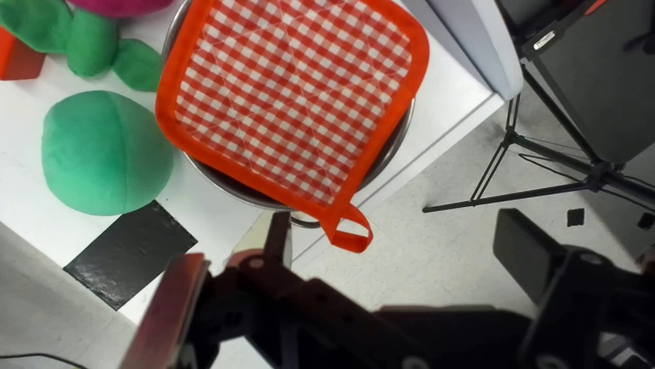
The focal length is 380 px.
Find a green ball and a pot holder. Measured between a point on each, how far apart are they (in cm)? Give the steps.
Green ball: pixel (105, 154), depth ~ 18.6 cm
Pot holder: pixel (302, 97), depth ~ 18.4 cm
Offset in the image plane ~ 10.2 cm
Depth offset = 18.6 - 18.4 = 0.2 cm
Distance = sqrt(offset in the image plane**2 + depth offset**2) = sqrt(10.2**2 + 0.2**2) = 10.2 cm
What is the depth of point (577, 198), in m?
1.29
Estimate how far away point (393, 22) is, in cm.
16.9
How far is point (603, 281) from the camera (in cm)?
10.1
